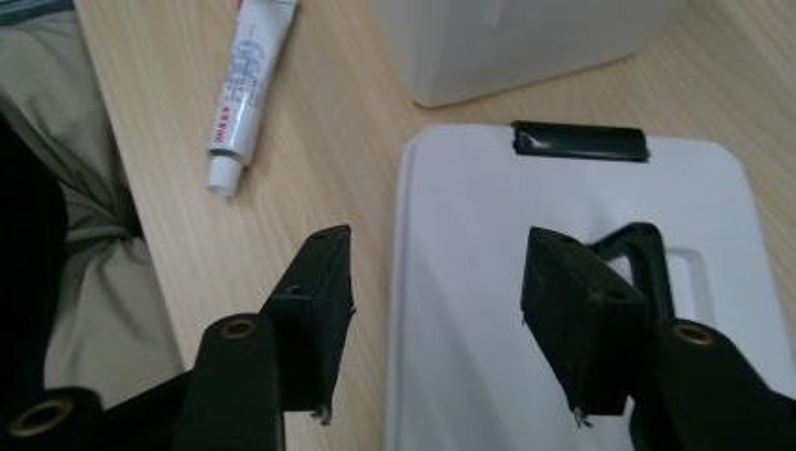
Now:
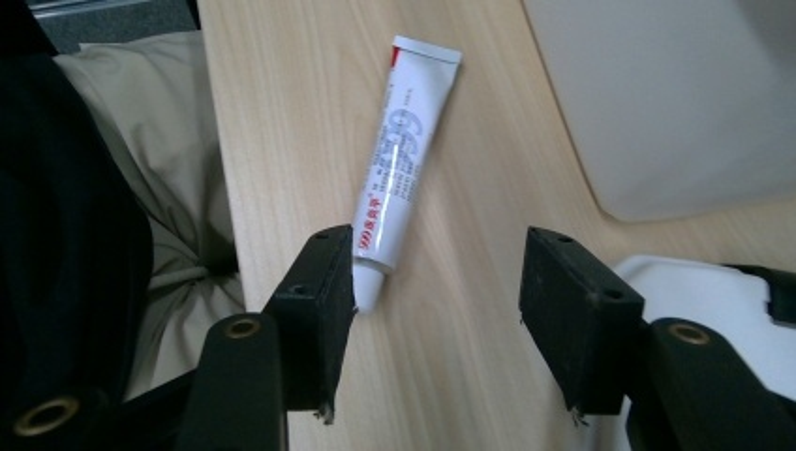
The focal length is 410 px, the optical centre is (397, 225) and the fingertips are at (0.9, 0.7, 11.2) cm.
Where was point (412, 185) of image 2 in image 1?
[257, 95]
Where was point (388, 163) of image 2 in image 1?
[236, 80]
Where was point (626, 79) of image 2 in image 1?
out of view
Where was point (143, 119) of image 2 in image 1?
[37, 90]
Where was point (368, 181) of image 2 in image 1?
[222, 94]
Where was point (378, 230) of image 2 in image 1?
[231, 129]
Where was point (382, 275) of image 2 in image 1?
[240, 165]
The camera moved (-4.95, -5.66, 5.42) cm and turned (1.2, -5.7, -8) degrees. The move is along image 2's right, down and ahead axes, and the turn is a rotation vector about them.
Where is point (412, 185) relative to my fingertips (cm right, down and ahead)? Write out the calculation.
In image 1: (257, 95)
Lens distortion: small
Without the rotation = (257, 95) rotated by (-1.2, 5.7, 8) degrees = (320, 93)
Parallax in x = 320 - 412 = -92 px
Pixels from centre = 320 - 397 = -77 px
Depth = (focal length × move right - pixels from centre × move ahead) / parallax = (410 × (-4.95) - (-77) × 5.42) / (-92) = (-2029.5 - (-417.34)) / (-92) = -1612.16 / (-92) = 17.5 cm
Right of the camera = (x - centre x) × depth / focal length = (412 - 397) × 17.5 / 410 = 0.6 cm
Down from the camera = (y - centre y) × depth / focal length = (185 - 225) × 17.5 / 410 = -1.7 cm
Offset = (right, down, depth) - fingertips = (0.6, -1.7, 17.5) - (0.9, 0.7, 11.2) = (-0.3, -2.4, 6.3) cm
Between the fingers? no
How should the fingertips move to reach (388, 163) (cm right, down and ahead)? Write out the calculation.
In image 1: (236, 80)
Lens distortion: small
Without the rotation = (236, 80) rotated by (-1.2, 5.7, 8) degrees = (302, 76)
Parallax in y = 76 - 163 = -87 px
Pixels from centre = 76 - 225 = -149 px
Depth = (focal length × move down - pixels from centre × move ahead) / parallax = (410 × (-5.66) - (-149) × 5.42) / (-87) = (-2320.6 - (-807.58)) / (-87) = -1513.02 / (-87) = 17.4 cm
Right of the camera = (x - centre x) × depth / focal length = (388 - 397) × 17.4 / 410 = -0.4 cm
Down from the camera = (y - centre y) × depth / focal length = (163 - 225) × 17.4 / 410 = -2.6 cm
Offset = (right, down, depth) - fingertips = (-0.4, -2.6, 17.4) - (0.9, 0.7, 11.2) = (-1.3, -3.3, 6.2) cm
Between the fingers? no
